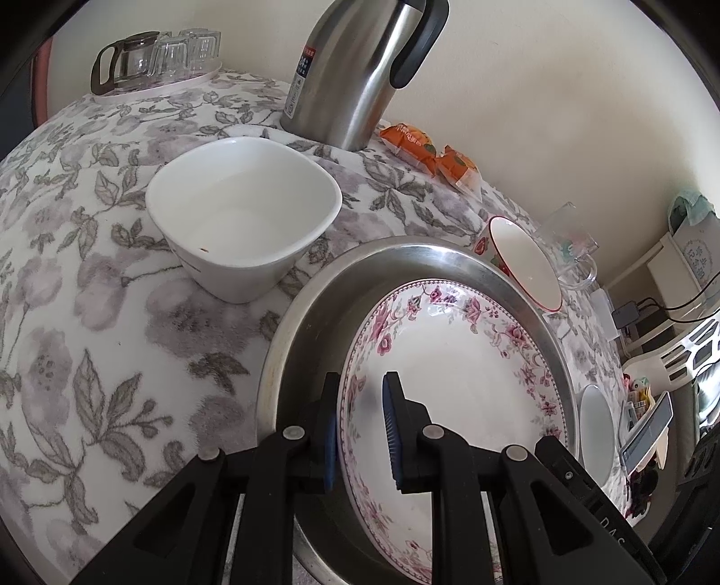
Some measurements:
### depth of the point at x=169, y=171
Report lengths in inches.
4.8in, roughly.

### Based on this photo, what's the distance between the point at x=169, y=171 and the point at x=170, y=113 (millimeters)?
~249mm

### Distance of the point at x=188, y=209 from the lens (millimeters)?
Approximately 158mm.

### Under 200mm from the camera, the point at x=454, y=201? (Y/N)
N.

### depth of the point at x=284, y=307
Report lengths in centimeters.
Somewhere near 17.9cm.

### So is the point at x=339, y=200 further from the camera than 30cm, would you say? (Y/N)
N.

